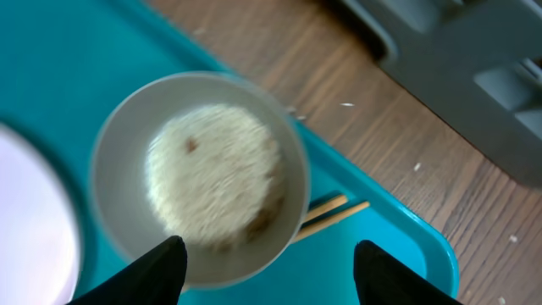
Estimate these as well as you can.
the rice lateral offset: 3.7 centimeters to the left
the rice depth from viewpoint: 18.4 centimeters
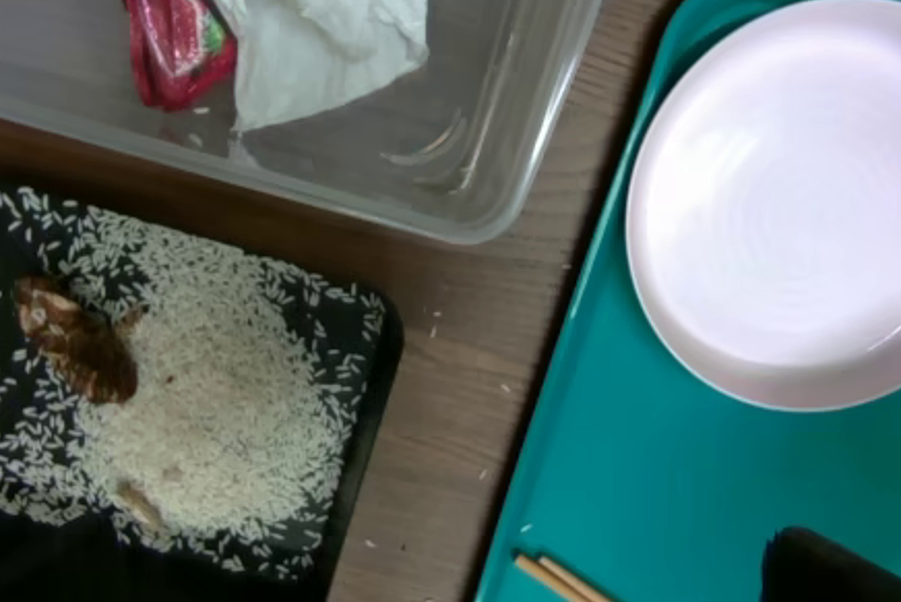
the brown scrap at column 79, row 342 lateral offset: 16.7 centimeters to the left
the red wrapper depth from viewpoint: 27.6 centimeters
